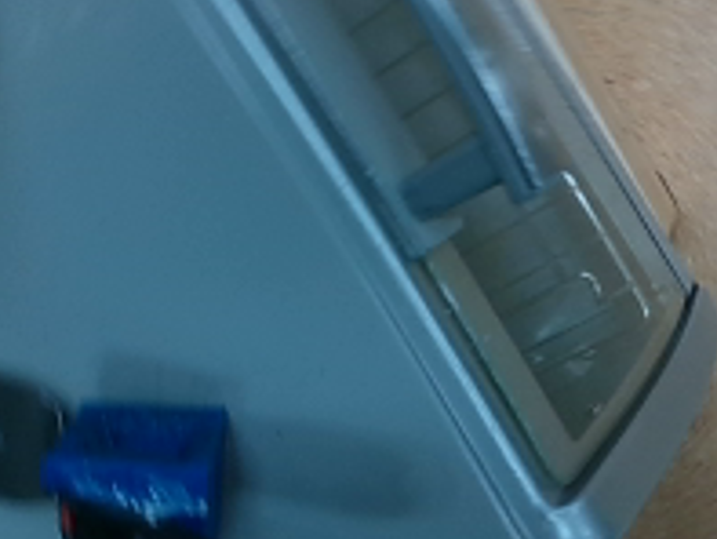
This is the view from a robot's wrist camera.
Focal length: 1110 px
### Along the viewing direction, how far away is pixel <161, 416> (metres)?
0.318

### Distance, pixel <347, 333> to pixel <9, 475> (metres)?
0.120

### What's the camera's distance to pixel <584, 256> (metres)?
0.395

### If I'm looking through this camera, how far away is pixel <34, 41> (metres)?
0.311

